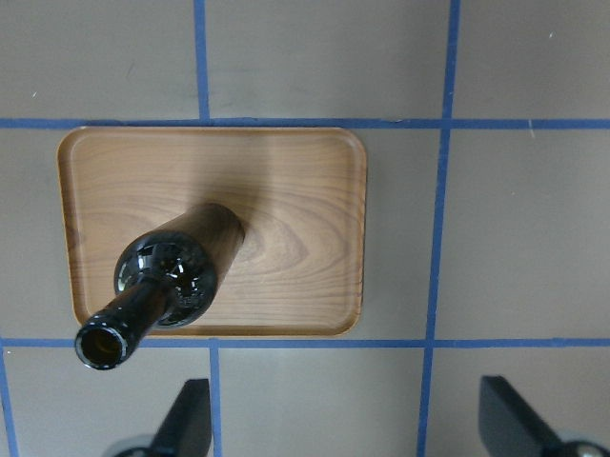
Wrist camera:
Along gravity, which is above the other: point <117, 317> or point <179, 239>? Point <117, 317>
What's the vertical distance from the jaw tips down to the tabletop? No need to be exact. 31 centimetres
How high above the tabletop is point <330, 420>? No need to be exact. 0 centimetres
